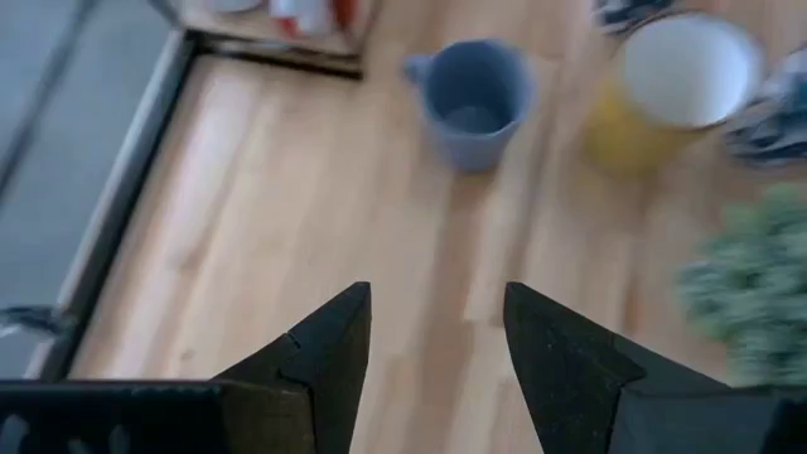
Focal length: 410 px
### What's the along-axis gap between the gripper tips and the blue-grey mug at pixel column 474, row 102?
approx. 323 mm

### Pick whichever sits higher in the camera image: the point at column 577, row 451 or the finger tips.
the finger tips

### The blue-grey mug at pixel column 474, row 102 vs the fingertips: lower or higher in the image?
higher

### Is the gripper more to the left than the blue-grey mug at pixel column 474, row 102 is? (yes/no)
yes

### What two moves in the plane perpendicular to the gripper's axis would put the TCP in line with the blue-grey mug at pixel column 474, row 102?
56 mm right and 36 mm up

